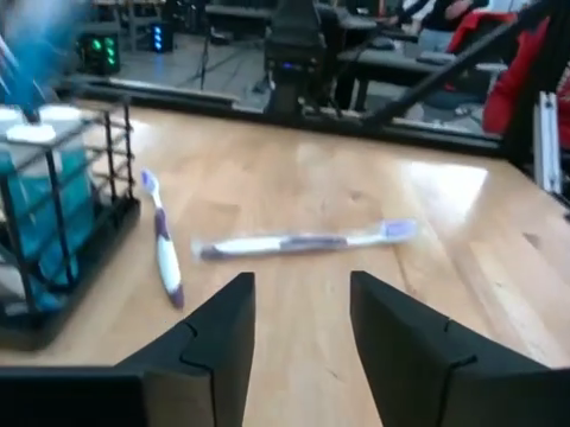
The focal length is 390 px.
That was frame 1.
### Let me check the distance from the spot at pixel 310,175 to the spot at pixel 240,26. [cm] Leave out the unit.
99.8

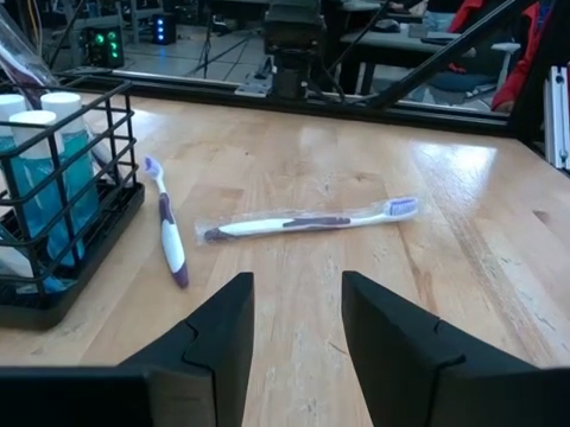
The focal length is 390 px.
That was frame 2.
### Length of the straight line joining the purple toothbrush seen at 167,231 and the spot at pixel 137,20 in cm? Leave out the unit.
540.1

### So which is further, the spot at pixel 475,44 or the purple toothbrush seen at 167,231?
spot at pixel 475,44

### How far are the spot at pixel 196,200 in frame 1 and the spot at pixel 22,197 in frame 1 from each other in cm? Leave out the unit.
18.8

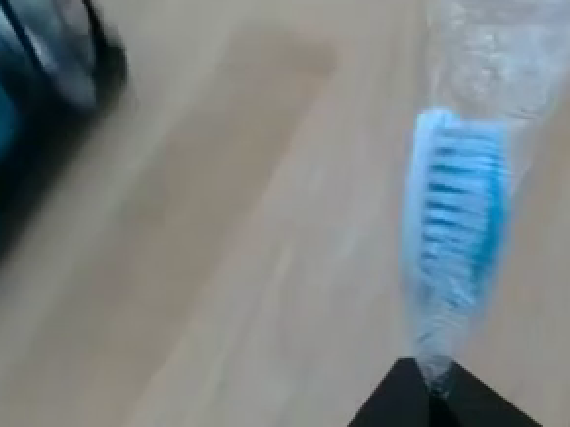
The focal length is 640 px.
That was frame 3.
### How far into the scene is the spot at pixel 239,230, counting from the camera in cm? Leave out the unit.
24.2

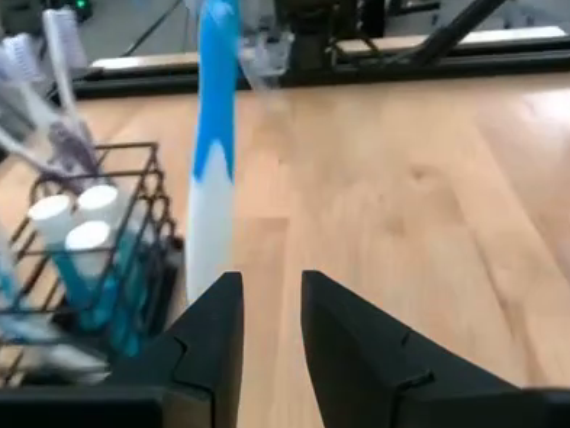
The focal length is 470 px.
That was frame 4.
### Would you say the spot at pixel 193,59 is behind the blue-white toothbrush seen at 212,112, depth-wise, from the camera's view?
Yes.

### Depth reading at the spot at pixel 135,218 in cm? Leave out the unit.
28.2

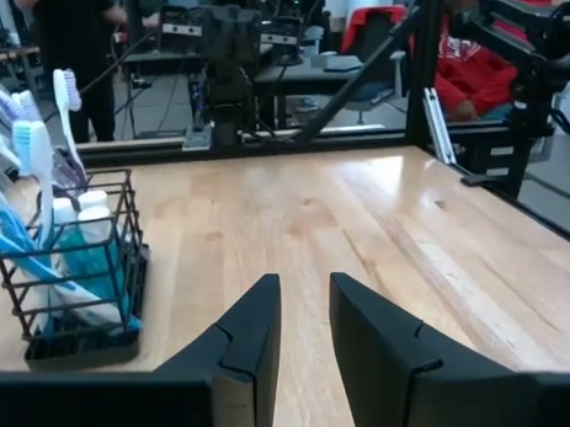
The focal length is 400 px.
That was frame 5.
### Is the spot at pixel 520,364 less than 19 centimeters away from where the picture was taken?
No.

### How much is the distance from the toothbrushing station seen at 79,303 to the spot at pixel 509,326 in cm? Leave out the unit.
33.3

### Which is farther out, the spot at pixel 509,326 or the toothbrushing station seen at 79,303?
spot at pixel 509,326

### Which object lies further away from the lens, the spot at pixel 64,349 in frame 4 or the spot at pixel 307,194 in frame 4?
spot at pixel 307,194 in frame 4

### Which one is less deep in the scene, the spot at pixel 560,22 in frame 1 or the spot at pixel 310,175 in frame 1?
spot at pixel 310,175 in frame 1

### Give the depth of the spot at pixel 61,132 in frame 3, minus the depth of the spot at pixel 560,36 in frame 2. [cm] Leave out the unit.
-28.6

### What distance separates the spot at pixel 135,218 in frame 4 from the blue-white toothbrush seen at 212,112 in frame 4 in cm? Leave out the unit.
17.5

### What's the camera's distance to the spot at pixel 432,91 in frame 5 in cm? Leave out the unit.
73.8

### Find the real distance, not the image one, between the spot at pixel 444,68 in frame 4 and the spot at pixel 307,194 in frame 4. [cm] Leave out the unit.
30.8

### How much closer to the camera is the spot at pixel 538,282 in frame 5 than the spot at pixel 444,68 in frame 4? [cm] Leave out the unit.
23.7

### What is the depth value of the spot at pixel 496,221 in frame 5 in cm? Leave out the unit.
49.5

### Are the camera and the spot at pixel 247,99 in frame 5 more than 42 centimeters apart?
Yes.

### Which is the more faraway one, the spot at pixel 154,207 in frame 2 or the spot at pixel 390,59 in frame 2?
spot at pixel 390,59 in frame 2

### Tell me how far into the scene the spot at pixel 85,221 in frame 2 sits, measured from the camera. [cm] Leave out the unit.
24.1

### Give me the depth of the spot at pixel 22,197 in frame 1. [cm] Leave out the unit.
18.7

